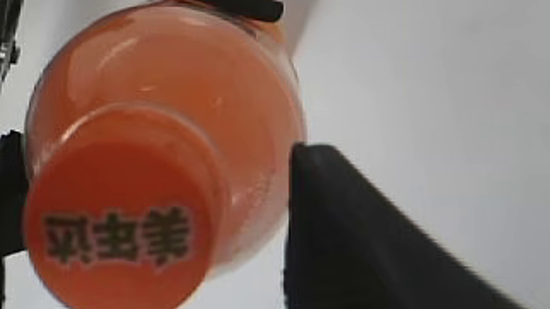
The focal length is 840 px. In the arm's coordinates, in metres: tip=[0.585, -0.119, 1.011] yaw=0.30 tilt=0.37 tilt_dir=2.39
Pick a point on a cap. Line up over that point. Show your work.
Cap: at (118, 233)
Going straight down, the gripper lands at: (148, 209)
Error right in the image ~ -0.004 m
Error up in the image ~ -0.003 m
Image right, in the arm's axes = (cos(yaw), sin(yaw)) = (cos(0.30), sin(0.30)) = (0.955, 0.296)
Image up, in the arm's axes = (-sin(yaw), cos(yaw)) = (-0.296, 0.955)
Move = error right * image right + error up * image up = -0.004 * (0.955, 0.296) + (-0.003) * (-0.296, 0.955) = (-0.003, -0.004) m
Goal = tip + move = (0.585, -0.119) + (-0.003, -0.004) = (0.582, -0.123) m
Length of the move = sqrt((-0.003)**2 + (-0.004)**2) = 0.005 m
Already lined up (within 0.02 m)? 0.005 < 0.02, so yes
